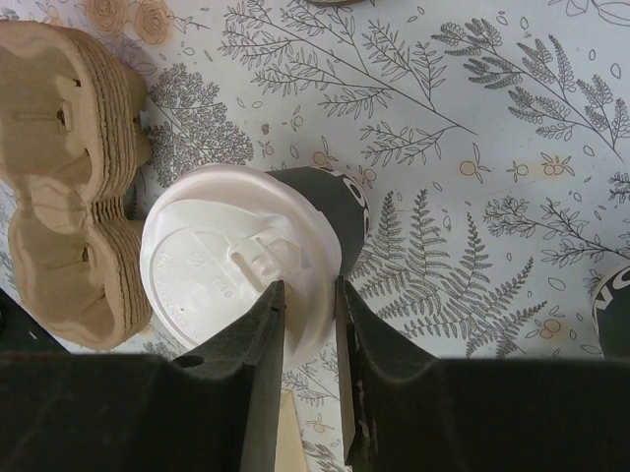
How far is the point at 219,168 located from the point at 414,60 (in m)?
0.131

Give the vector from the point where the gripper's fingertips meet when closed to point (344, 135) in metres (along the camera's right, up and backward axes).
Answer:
(0.019, 0.083, -0.085)

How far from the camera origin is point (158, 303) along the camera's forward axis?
6.62 inches

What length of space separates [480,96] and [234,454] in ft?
0.670

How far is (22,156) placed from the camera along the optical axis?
0.262 m

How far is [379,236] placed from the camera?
0.247 meters

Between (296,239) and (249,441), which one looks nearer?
(249,441)

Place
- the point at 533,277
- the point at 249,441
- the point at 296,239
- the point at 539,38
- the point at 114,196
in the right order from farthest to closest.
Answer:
the point at 114,196, the point at 533,277, the point at 539,38, the point at 296,239, the point at 249,441

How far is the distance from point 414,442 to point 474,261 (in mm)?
204

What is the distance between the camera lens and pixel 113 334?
0.882 feet

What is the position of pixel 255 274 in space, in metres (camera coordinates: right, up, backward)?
(-0.023, -0.013, -0.149)

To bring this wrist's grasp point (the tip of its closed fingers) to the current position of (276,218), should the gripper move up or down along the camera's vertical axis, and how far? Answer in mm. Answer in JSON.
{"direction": "up", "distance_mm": 27}

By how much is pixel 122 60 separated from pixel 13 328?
362mm

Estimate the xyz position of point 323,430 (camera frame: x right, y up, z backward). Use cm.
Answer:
(0.7, -15.7, -31.7)

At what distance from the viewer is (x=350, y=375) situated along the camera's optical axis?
84mm

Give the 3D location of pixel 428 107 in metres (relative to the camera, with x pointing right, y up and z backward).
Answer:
(0.063, 0.073, -0.213)

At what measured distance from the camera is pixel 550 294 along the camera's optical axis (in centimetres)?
22.1

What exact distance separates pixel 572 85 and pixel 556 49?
0.019m

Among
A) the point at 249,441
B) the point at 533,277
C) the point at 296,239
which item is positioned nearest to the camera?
the point at 249,441

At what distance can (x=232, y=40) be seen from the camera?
9.47 inches

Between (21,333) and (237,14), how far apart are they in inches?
17.30

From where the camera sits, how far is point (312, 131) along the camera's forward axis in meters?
0.241

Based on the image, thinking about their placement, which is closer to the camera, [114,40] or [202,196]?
[202,196]

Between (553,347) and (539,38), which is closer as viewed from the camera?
(539,38)

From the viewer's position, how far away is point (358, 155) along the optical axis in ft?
0.771

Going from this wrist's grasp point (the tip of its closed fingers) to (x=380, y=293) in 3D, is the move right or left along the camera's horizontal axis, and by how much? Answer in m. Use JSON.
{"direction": "right", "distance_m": 0.045}

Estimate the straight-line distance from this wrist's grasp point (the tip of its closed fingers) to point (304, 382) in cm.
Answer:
18.5
